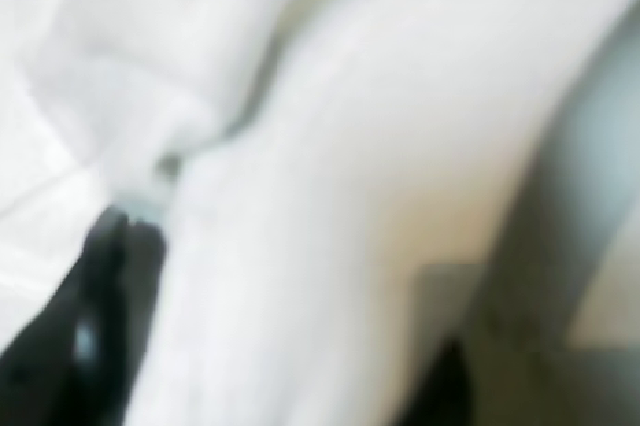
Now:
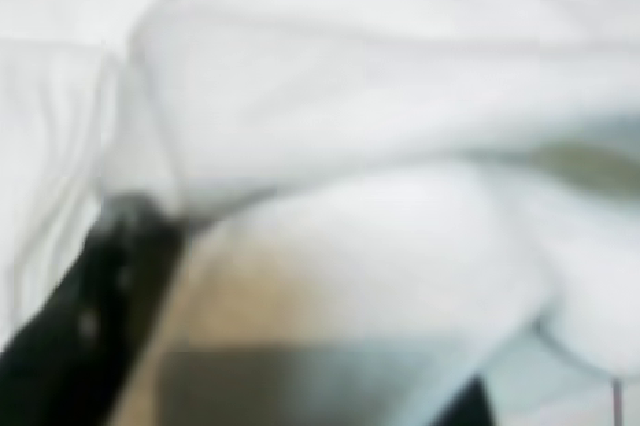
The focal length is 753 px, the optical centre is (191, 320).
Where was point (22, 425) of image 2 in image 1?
on the gripper
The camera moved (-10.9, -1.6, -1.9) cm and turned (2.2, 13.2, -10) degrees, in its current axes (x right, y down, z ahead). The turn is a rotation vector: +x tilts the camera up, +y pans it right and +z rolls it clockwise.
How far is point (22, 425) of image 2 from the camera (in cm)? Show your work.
In image 1: it moves with the camera, so can't triangulate
Depth by eye ≈ 7.7 cm
